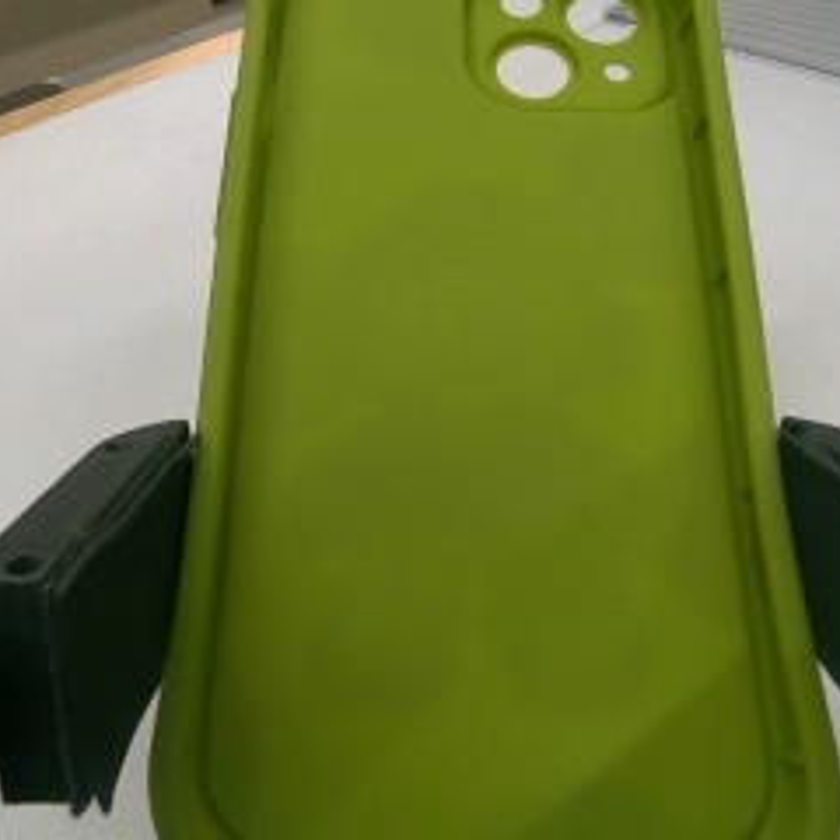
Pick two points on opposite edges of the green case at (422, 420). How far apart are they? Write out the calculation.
Actual size: about 6.7 cm
Edge pixels: (201, 420), (771, 420)
Apparent size = 771 - 201 = 570 px
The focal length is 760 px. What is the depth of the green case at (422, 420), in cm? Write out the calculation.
Distance = focal length * actual size / apparent size = 760 * 6.7 / 570 = 8.9 cm
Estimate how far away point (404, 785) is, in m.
0.08
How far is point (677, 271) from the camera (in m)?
0.10
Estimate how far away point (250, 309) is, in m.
0.10
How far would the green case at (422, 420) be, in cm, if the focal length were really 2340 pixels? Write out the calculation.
Distance = focal length * actual size / apparent size = 2340 * 6.7 / 570 = 27.5 cm
